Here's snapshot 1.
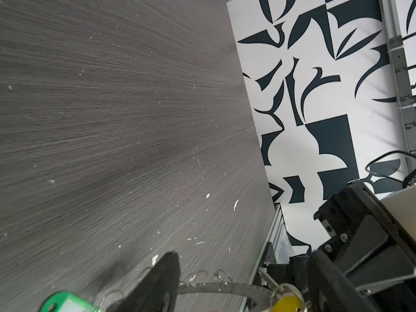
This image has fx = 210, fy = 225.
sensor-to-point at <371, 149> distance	58.1 cm
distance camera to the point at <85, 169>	21.1 cm
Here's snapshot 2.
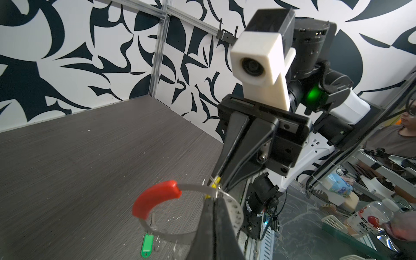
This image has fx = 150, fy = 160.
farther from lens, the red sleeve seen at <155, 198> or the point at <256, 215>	the point at <256, 215>
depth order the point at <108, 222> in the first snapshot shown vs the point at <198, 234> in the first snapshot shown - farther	the point at <198, 234> in the first snapshot shown
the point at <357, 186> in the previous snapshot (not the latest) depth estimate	16.8 cm
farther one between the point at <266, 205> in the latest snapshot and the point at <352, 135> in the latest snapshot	the point at <266, 205> in the latest snapshot
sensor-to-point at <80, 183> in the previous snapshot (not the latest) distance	20.6 cm
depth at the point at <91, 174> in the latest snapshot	42.4 cm
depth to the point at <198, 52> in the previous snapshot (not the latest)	43.7 cm
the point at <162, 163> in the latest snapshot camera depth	54.6 cm
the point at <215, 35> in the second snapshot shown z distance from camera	67.5 cm
